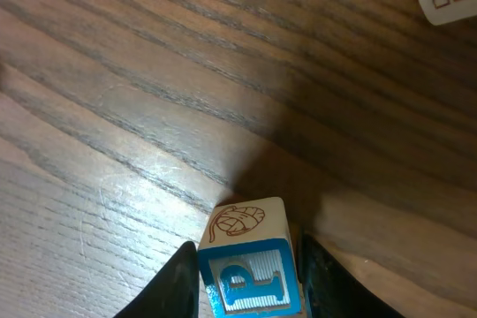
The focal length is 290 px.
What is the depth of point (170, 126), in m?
0.110
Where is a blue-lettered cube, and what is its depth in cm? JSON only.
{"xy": [246, 256], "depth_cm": 8.6}
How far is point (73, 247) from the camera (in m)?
0.130
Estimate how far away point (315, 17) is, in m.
0.095
